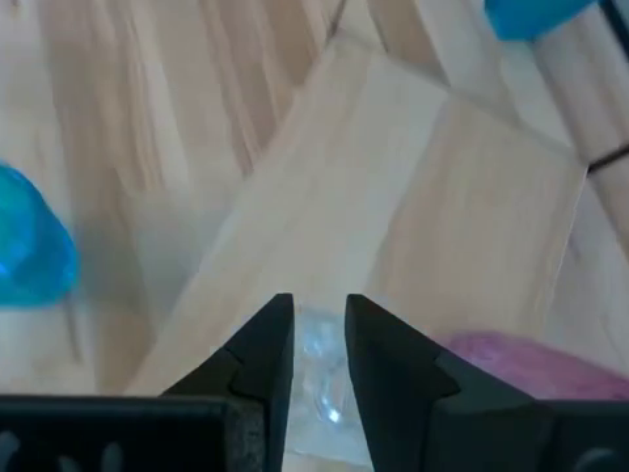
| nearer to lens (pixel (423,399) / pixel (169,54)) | Pixel (423,399). |
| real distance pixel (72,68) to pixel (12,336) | 18 cm. |
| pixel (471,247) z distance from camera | 27 cm. |
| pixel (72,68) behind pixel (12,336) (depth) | 5 cm. |
